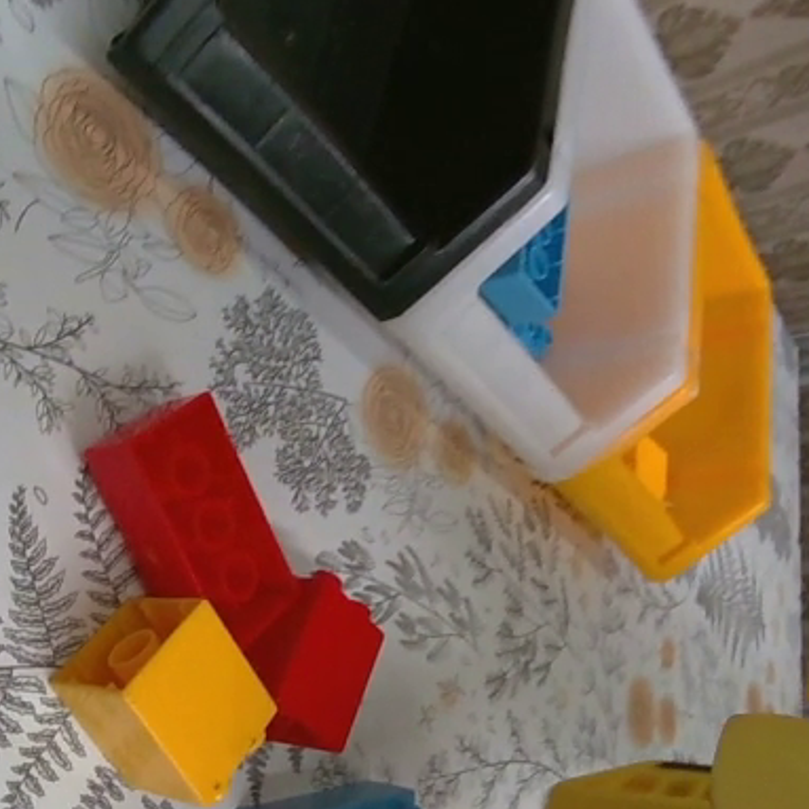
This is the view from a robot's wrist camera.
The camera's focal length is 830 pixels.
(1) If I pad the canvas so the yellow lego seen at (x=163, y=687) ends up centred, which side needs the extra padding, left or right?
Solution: left
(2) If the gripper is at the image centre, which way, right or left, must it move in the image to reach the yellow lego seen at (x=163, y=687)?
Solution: left
